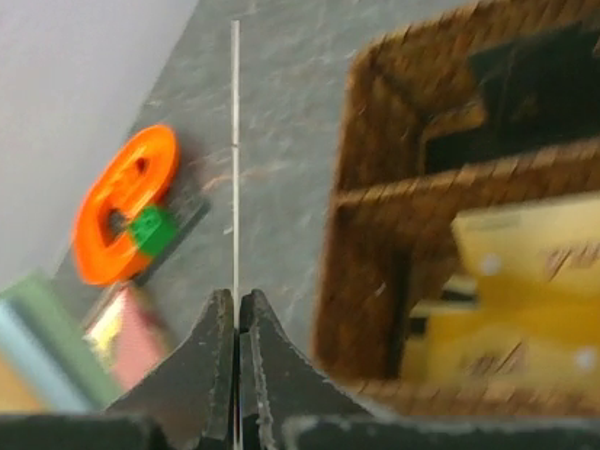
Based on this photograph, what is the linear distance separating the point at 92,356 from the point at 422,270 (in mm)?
204

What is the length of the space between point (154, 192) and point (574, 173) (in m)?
0.347

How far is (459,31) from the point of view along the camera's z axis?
329mm

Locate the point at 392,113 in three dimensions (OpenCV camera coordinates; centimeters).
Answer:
(5.3, -6.5, 37.3)

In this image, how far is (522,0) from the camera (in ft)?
1.000

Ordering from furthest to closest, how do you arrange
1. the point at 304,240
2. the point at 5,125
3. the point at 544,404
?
the point at 5,125, the point at 304,240, the point at 544,404

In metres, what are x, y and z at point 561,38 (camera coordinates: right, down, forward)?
(0.126, -0.091, 0.317)

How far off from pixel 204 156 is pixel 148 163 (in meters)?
0.055

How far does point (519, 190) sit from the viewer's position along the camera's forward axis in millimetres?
279

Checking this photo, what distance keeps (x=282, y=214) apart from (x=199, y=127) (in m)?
0.162

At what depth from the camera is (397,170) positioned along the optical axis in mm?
370

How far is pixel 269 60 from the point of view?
54.5cm

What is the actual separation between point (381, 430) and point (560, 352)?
11.10 inches

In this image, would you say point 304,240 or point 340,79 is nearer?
point 304,240

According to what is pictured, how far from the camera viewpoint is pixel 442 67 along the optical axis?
14.07 inches

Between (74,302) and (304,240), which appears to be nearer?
(304,240)

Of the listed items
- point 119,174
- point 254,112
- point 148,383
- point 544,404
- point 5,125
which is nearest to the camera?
point 148,383

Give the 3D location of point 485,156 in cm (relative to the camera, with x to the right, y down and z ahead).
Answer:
(10.3, -3.9, 36.3)

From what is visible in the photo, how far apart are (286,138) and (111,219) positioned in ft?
0.646

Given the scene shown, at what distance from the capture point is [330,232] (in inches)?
12.22

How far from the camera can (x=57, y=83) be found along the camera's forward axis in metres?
0.664

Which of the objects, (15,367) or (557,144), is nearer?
(15,367)

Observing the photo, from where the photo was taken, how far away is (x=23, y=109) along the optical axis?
64.8cm
